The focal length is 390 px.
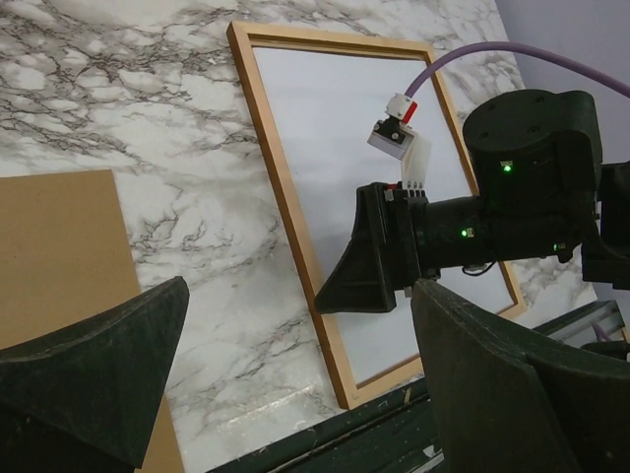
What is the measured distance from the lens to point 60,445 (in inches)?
2.92

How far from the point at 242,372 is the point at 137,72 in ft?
1.016

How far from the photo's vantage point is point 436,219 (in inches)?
11.98

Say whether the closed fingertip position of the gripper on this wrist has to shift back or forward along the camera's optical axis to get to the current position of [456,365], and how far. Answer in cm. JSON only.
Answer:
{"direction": "back", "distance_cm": 4.6}

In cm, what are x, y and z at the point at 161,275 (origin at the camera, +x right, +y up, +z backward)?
(-13.9, -3.0, -34.3)

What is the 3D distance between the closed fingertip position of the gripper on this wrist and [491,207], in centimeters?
18.0

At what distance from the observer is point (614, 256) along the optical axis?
0.236m

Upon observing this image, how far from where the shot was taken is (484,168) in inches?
9.39

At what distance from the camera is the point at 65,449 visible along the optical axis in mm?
75

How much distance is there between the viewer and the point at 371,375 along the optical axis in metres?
0.424

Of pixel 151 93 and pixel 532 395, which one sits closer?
pixel 532 395

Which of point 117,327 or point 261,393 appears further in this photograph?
point 261,393

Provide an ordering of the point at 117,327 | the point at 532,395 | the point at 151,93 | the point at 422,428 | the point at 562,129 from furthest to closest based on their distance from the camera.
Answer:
the point at 422,428 > the point at 151,93 > the point at 562,129 > the point at 117,327 > the point at 532,395

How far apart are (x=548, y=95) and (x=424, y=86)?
40.4 centimetres

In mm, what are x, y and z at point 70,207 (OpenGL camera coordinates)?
(-206, 28, -318)

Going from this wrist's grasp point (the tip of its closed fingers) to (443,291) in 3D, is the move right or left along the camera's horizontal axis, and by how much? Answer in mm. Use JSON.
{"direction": "right", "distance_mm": 47}

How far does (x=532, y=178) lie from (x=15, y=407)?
0.838 ft

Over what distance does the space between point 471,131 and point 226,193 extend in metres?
0.243

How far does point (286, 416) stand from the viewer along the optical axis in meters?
0.368

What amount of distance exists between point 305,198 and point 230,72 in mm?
164

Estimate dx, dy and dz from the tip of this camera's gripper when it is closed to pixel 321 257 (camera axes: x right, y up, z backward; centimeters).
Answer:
(1.1, 0.1, -28.1)

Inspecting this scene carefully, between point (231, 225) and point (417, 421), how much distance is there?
30.7 cm

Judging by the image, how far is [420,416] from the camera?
0.446 meters

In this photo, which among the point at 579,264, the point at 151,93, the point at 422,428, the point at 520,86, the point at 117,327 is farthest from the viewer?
the point at 520,86

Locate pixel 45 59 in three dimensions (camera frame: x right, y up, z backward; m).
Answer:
(-0.242, 0.162, -0.340)

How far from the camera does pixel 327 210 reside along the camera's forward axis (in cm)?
45.0

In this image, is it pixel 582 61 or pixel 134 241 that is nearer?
pixel 134 241
